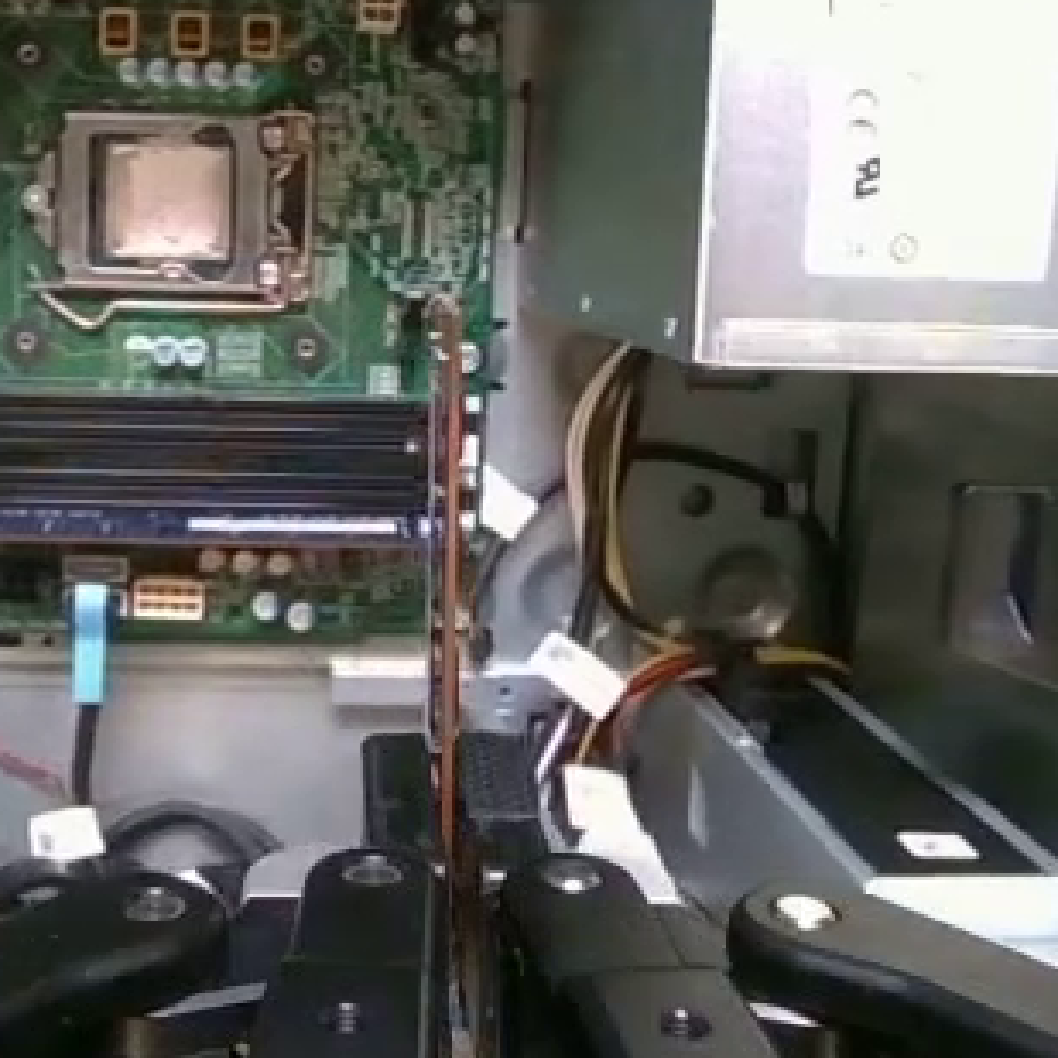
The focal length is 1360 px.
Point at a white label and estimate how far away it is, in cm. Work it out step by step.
Position in the image: (580, 672)
Opposite edges: (539, 644), (619, 704)
Size in pixels = sqrt((619 - 539)^2 + (704 - 644)^2) = 100 px
True size ≈ 2.6 cm
Distance from the camera = focal length * true size / size in pixels = 1360 * 2.6 / 100 = 35.4 cm
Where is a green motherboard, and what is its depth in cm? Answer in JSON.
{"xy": [145, 42], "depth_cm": 35.2}
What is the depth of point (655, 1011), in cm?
9.3
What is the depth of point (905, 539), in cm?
35.0
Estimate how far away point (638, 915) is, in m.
0.112
